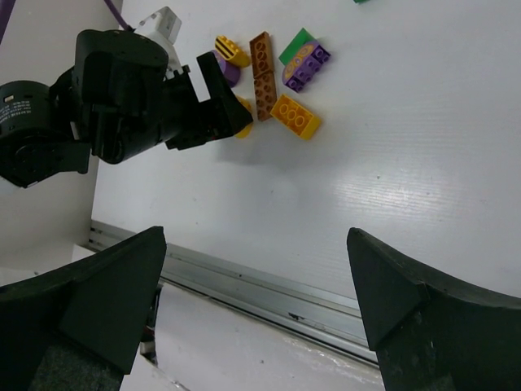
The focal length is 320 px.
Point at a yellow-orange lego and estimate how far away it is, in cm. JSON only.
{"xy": [248, 126], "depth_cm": 46.6}
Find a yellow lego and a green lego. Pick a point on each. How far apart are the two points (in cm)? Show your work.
Yellow lego: pixel (299, 120), depth ≈ 39.8 cm
Green lego: pixel (303, 37), depth ≈ 39.1 cm
Gap in the image plane ≈ 10.1 cm
Depth gap = 39.8 − 39.1 = 0.7 cm
Total distance = √(gap in the image plane² + depth gap²) = √(10.1² + 0.7²) = 10.1 cm
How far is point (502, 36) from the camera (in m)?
0.287
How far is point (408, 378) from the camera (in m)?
0.085
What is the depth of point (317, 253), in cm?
38.3
